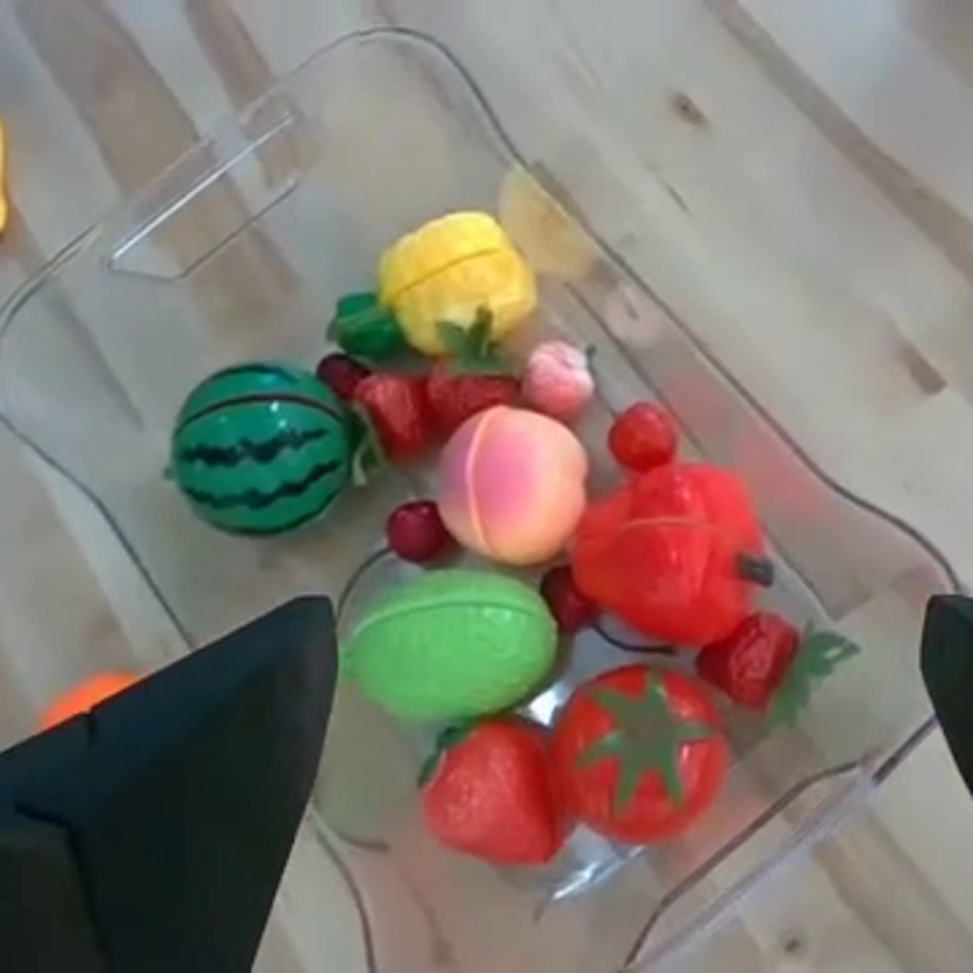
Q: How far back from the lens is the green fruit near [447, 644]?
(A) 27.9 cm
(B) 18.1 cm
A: A
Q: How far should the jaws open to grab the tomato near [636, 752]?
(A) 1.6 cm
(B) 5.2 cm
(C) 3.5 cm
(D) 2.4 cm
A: B
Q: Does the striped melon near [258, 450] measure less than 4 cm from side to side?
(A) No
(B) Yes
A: A
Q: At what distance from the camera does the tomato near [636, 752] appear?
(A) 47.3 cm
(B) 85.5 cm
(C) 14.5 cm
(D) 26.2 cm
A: D
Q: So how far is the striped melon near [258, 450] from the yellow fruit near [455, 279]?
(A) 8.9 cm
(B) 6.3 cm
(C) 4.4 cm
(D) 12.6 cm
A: A
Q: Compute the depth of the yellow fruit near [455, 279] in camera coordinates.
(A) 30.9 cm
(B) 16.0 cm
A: A
